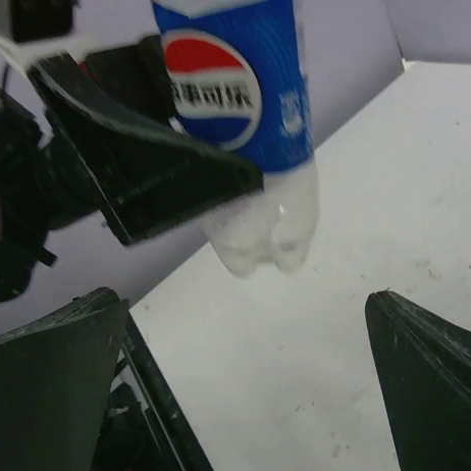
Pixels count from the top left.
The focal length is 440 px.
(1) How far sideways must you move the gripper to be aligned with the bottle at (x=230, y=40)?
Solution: 0.005 m to the left
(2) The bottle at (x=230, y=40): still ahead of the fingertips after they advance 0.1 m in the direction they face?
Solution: Nope
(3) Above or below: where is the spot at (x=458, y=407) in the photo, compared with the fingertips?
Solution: Below
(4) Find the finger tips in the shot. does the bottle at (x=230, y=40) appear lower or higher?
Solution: Higher
